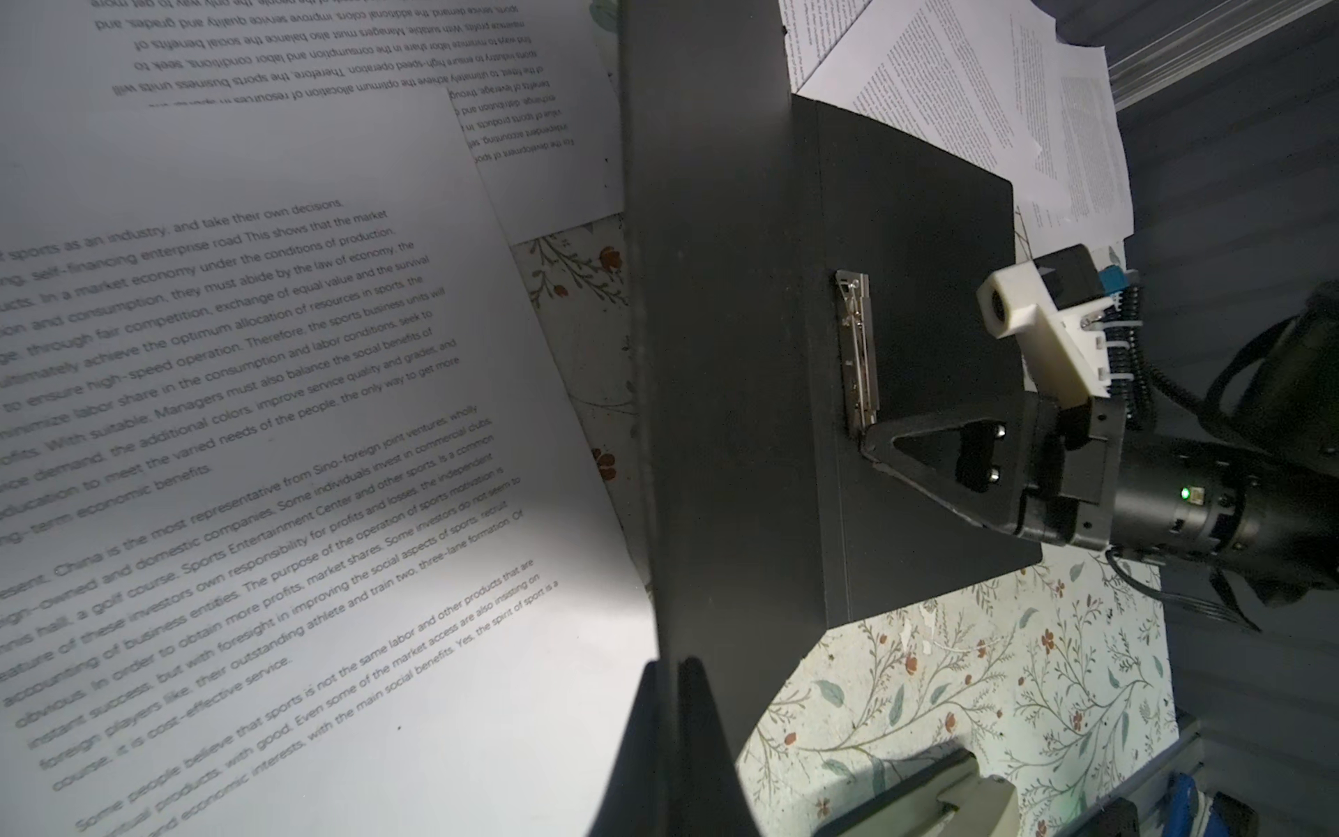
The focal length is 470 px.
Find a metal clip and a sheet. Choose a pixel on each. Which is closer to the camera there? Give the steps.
Metal clip: at (853, 283), depth: about 29.5 cm
Sheet: at (318, 577), depth: about 16.1 cm
Depths: 16.1 < 29.5
Answer: sheet
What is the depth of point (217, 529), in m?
0.150
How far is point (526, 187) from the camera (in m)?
0.208
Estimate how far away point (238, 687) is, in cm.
14.9
